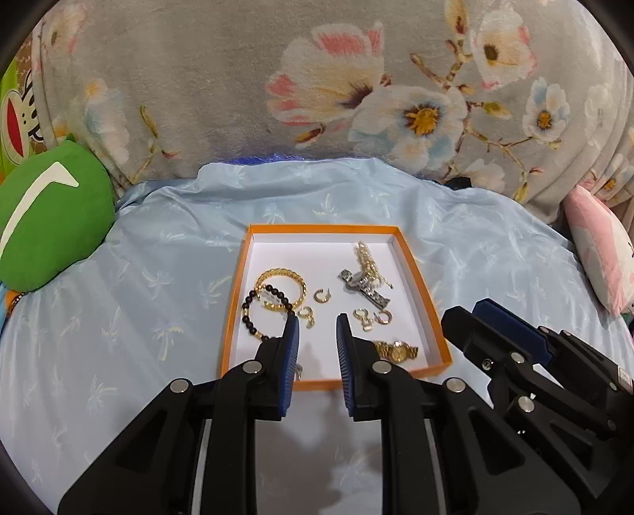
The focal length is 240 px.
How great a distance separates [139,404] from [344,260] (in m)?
0.295

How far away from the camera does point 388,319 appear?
25.3cm

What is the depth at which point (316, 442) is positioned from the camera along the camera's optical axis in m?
0.158

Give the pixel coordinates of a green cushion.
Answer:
[51,214]

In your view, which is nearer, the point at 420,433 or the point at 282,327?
the point at 420,433

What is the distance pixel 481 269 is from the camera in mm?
317

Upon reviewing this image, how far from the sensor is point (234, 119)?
33.7 centimetres

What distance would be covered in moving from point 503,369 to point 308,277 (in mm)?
244

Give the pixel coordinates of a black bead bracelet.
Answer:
(248,305)

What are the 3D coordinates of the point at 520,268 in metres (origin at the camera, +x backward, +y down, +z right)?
(-0.323, 0.021, 0.364)

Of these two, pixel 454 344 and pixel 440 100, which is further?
pixel 440 100

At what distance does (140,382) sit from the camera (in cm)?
17.1

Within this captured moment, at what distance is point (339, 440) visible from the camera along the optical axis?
0.525 feet

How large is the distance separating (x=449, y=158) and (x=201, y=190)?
470mm

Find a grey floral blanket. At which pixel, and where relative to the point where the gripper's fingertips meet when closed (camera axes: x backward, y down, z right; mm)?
[238, 99], offset (-177, -280, -122)

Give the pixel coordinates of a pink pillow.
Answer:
(598,246)

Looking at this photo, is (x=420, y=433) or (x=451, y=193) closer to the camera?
(x=420, y=433)

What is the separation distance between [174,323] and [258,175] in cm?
25.2

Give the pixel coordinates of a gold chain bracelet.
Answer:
[277,272]

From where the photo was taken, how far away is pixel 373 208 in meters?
0.359

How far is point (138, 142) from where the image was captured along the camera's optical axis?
0.326m

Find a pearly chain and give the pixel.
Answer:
[367, 260]

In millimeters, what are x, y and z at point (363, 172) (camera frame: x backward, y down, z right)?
(-380, -140, 77)
